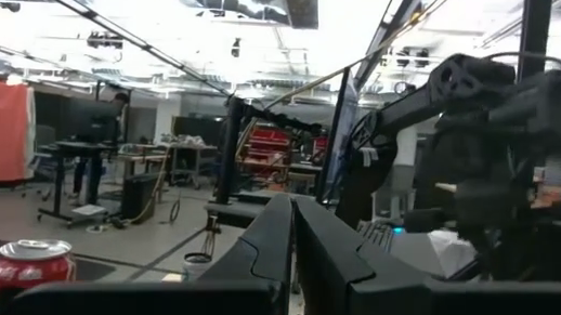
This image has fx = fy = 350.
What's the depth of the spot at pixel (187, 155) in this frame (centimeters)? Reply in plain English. The spot at pixel (187, 155) sits 568.6 centimeters from the camera.
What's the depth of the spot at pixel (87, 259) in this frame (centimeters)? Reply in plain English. The spot at pixel (87, 259) sits 297.1 centimeters from the camera.
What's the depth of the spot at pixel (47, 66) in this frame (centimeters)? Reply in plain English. The spot at pixel (47, 66) sits 477.8 centimeters from the camera.
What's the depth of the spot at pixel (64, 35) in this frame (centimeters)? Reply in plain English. The spot at pixel (64, 35) sits 467.1 centimeters from the camera.
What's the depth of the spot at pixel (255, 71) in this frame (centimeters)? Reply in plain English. The spot at pixel (255, 71) sits 522.6 centimeters from the camera.
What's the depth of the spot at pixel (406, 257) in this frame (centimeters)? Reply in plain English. The spot at pixel (406, 257) sits 117.7 centimeters from the camera.
